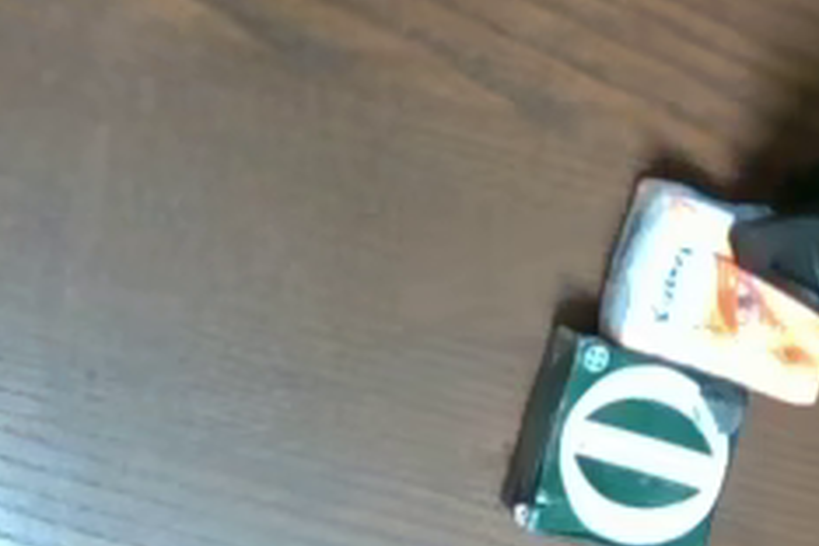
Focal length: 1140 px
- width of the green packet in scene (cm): 6.5
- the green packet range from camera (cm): 35.4
